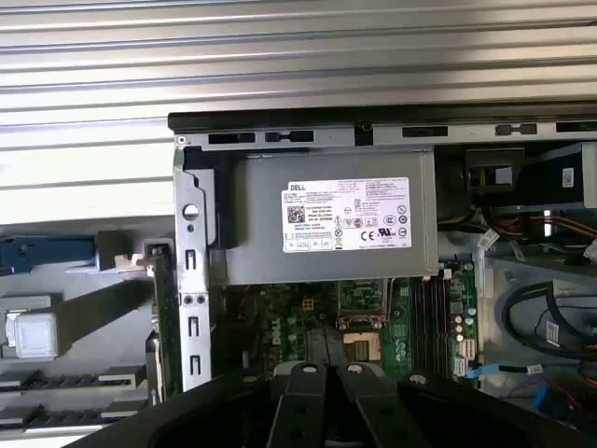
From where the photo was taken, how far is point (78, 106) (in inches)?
14.80

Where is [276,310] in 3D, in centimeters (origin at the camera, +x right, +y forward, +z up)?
(-2.3, 36.7, -8.1)

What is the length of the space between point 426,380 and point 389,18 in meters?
0.377

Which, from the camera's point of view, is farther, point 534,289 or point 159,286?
point 534,289

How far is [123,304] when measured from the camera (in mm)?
346

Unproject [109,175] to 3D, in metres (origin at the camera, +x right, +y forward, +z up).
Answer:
(-0.195, 0.377, 0.054)

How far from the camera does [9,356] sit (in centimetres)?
36.2

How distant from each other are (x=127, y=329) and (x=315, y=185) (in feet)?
0.878

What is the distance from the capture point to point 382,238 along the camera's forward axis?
0.736ft

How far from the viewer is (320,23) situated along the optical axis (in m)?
0.376

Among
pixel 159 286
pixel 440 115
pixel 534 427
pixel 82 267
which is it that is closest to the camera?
pixel 534 427

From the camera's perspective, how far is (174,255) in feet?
1.128

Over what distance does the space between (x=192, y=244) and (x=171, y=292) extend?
0.137 m

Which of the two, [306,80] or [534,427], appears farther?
[306,80]

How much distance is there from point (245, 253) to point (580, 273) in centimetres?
23.2

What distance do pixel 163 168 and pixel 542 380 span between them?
17.83 inches

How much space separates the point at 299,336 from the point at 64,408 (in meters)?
0.251

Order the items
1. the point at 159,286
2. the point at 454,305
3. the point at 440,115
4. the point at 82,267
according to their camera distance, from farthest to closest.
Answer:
the point at 454,305 > the point at 82,267 > the point at 159,286 > the point at 440,115

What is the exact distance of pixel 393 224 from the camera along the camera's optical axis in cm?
22.4

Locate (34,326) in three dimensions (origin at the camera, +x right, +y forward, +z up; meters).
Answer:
(-0.170, 0.234, -0.063)

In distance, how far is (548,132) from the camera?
8.49 inches

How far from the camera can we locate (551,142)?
0.824ft

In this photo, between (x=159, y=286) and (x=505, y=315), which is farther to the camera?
(x=505, y=315)
